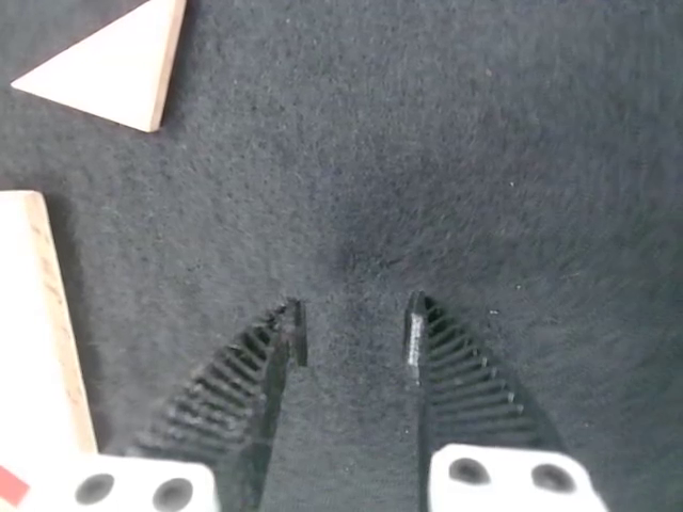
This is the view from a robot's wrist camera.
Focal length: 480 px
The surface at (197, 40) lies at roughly 11.8 cm from the camera.
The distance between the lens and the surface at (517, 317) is 13.1 cm.
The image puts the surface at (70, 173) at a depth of 12.9 cm.
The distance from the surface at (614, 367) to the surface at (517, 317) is 3.1 cm.
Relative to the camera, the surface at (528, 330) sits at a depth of 13.2 cm.
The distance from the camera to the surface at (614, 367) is 13.3 cm.
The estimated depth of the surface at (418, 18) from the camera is 11.4 cm.
